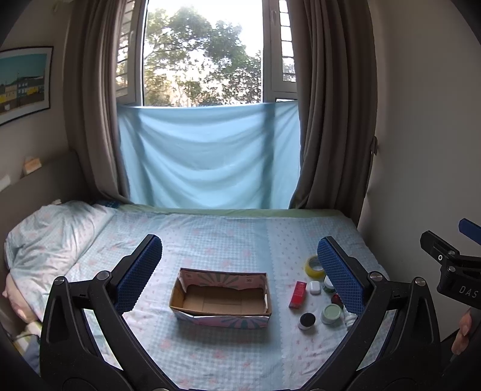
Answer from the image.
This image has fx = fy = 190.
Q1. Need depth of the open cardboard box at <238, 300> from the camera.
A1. 0.579 metres.

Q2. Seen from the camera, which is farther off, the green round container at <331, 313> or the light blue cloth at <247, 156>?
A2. The light blue cloth.

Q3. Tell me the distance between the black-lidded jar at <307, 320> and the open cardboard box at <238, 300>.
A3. 0.260 metres.

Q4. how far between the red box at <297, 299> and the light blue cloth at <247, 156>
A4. 0.913 metres.

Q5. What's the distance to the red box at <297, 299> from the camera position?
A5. 0.534 metres.

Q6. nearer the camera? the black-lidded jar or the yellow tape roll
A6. The black-lidded jar.

